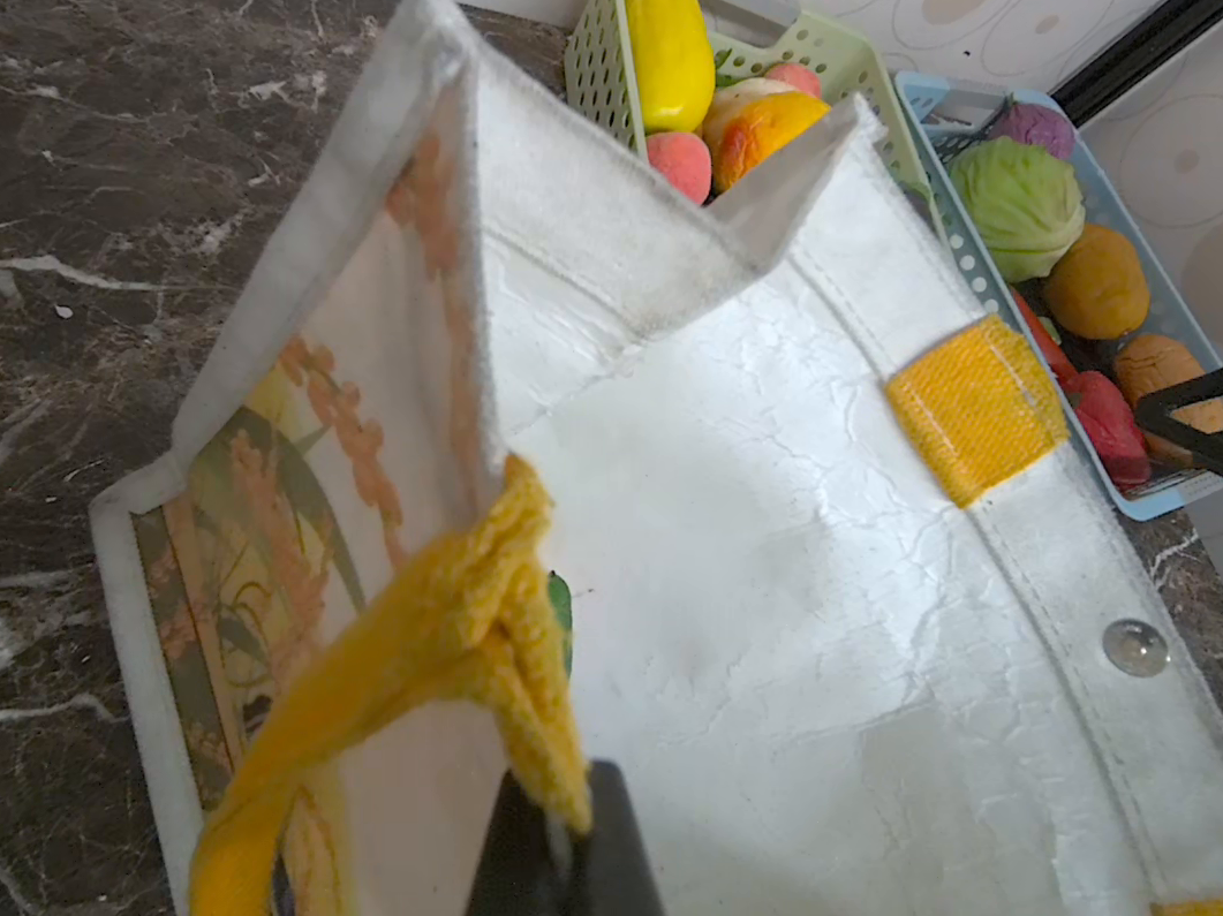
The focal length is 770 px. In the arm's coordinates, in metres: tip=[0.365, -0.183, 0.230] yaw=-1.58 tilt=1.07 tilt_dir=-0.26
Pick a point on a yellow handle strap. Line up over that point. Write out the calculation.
Yellow handle strap: pixel (454, 634)
Where the gripper would land: (278, 858)
Gap right in the picture ≈ -0.018 m, ignoring height (the point only appears right of the landing spot because of the viewpoint)
Gap up in the picture ≈ 0.016 m
Picture right, in the arm's axes = (cos(yaw), sin(yaw)) = (cos(-1.58), sin(-1.58)) = (-0.009, -1.000)
Picture up, in the arm's axes = (-sin(yaw), cos(yaw)) = (1.000, -0.009)
Move = gap right * picture right + gap up * picture up = -0.018 * (-0.009, -1.000) + 0.016 * (1.000, -0.009) = (0.016, 0.018) m
New position = tip + move = (0.365, -0.183) + (0.016, 0.018) = (0.381, -0.165) m
Distance to move = sqrt(0.016^2 + 0.018^2) = 0.024 m
Lined up before moving (within 0.02 m)? 0.024 >= 0.02, so no
